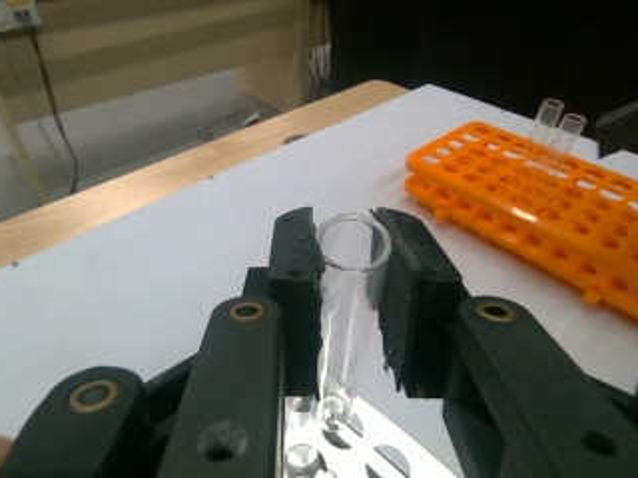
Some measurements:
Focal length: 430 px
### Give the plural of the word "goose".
Geese

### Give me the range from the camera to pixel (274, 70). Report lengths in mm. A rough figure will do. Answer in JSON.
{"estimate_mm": 1970}

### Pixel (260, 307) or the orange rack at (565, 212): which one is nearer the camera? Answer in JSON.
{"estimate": "pixel (260, 307)"}

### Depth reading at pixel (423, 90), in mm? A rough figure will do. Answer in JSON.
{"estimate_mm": 651}

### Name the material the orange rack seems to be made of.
Plastic

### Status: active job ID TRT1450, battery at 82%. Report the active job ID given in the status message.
TRT1450

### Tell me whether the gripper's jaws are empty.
No, they aren't.

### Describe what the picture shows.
A black gripper holds a clear test tube above a white rack with holes, with an orange rack holding two more tubes on the table behind.

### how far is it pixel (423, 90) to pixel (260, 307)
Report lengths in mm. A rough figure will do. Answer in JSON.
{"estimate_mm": 643}

